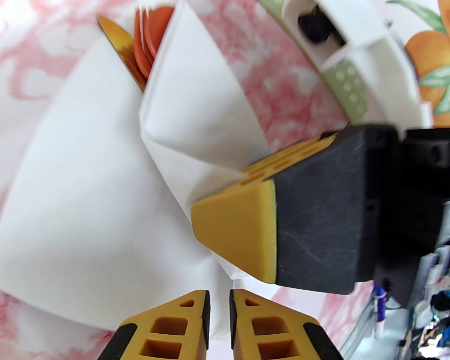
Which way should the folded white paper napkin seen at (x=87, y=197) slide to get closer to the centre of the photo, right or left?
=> right
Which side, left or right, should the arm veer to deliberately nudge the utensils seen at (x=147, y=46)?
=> left
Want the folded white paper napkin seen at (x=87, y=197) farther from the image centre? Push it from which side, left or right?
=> right
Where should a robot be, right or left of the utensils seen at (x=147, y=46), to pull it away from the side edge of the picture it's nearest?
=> right
